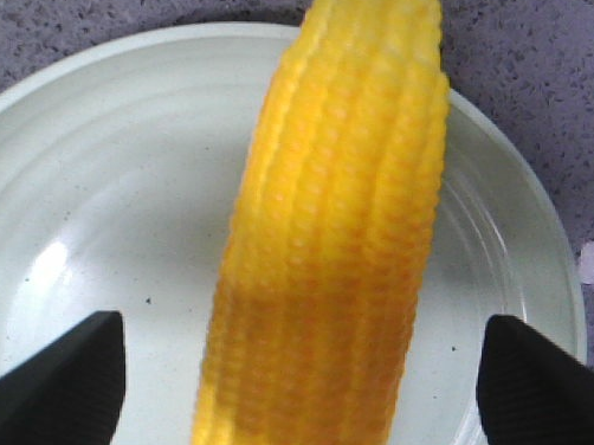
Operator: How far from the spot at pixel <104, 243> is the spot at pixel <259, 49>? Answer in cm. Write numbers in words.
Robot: seven centimetres
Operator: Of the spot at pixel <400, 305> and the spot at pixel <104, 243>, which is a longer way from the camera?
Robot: the spot at pixel <104, 243>
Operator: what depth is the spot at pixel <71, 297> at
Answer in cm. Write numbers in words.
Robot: seventeen centimetres
